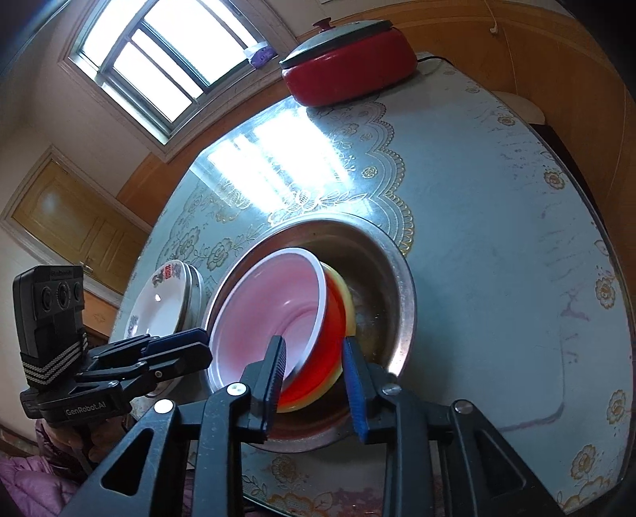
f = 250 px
Depth reading at the yellow bowl near [345, 292]? -> 14.5 cm
Report the depth difference of point [429, 208] with respect to point [284, 469]. -> 5.0 cm
Check if point [324, 296] is closer to camera than point [156, 133]. -> yes
Which one is closer to the lens, point [441, 141] or point [161, 176], in this image? -> point [441, 141]
5.4 cm — is point [318, 428] closer than that to the camera? -> no
